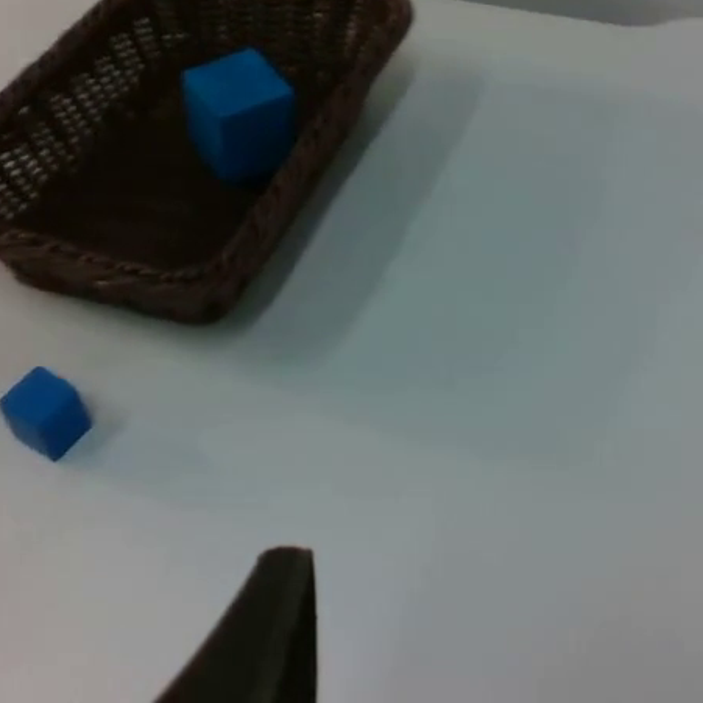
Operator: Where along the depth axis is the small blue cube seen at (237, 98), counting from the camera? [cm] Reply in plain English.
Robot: The distance from the camera to the small blue cube seen at (237, 98) is 54.6 centimeters.
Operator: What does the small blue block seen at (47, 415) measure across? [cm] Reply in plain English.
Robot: The real-world width of the small blue block seen at (47, 415) is close to 3.9 centimeters.
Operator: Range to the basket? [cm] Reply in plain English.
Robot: The distance from the camera to the basket is 59.0 centimeters.
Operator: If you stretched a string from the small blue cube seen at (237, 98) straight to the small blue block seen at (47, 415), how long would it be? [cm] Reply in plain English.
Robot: The distance separating the small blue cube seen at (237, 98) and the small blue block seen at (47, 415) is roughly 21.4 centimeters.
